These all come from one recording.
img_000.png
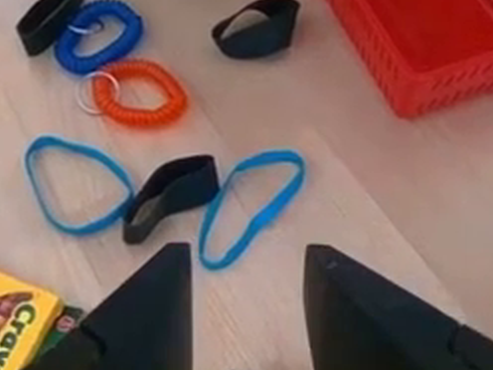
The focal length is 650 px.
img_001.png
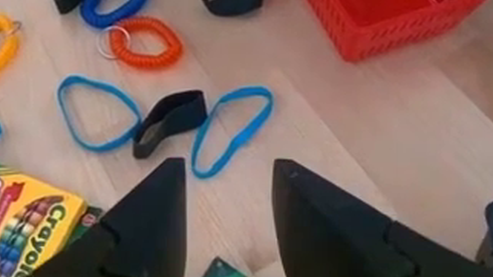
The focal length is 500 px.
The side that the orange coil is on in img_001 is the left.
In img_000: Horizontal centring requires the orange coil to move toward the right.
